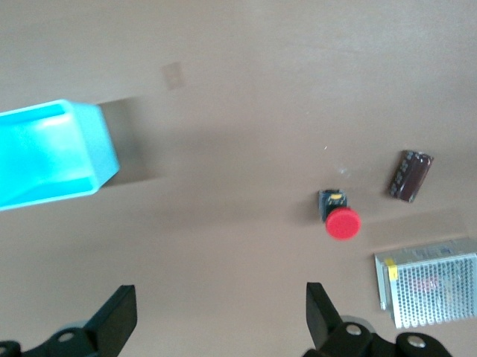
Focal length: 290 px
[request] The red button vs. the blue bin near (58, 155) — which is nearer the gripper? Answer in a sentence.
[reply] Between the red button and the blue bin, my fingertips are closest to the red button.
